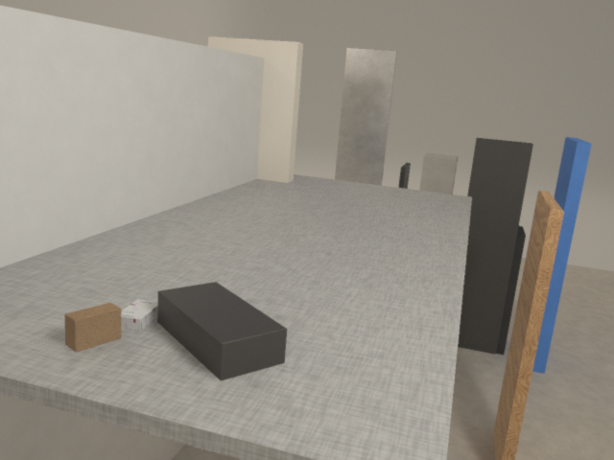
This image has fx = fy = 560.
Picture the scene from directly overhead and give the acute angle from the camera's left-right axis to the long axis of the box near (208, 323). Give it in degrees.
53°
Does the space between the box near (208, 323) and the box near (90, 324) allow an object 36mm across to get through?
yes
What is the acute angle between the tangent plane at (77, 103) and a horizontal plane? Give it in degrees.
90°
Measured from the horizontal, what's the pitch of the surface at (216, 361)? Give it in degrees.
90°
